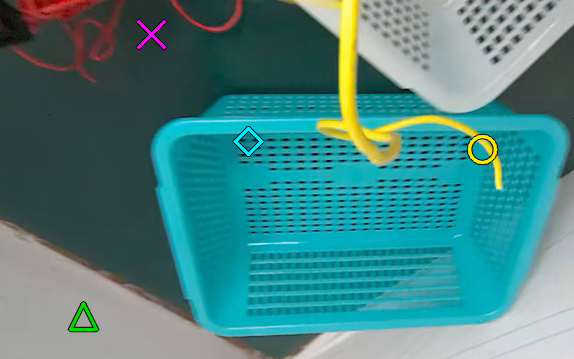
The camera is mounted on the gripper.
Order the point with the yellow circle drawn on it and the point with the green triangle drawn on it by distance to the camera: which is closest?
point with the yellow circle drawn on it
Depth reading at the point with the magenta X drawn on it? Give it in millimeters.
472
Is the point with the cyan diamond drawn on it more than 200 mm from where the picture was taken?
yes
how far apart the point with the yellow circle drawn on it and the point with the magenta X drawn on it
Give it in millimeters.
352
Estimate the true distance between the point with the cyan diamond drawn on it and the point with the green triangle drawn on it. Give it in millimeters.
335
